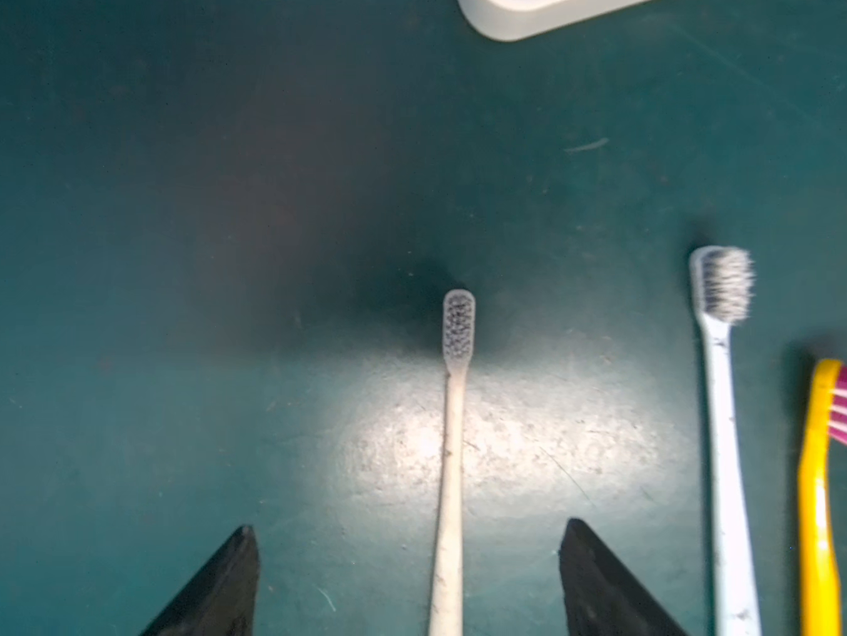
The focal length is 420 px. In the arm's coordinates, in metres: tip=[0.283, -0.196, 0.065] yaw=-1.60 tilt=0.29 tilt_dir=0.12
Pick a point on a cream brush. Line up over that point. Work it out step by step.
Cream brush: pixel (455, 437)
Where the gripper would land: (414, 415)
Offset right in the picture: about 0.014 m
Offset up in the picture: about -0.006 m
Picture right, in the arm's axes = (cos(yaw), sin(yaw)) = (cos(-1.60), sin(-1.60)) = (-0.029, -1.000)
Picture up, in the arm's axes = (-sin(yaw), cos(yaw)) = (1.000, -0.029)
Move = offset right * picture right + offset up * picture up = 0.014 * (-0.029, -1.000) + (-0.006) * (1.000, -0.029) = (-0.006, -0.014) m
Goal = tip + move = (0.283, -0.196) + (-0.006, -0.014) = (0.277, -0.210) m
Distance to move = sqrt((-0.006)^2 + (-0.014)^2) = 0.015 m
Lined up already (within 0.02 m)? 0.015 < 0.02, so yes
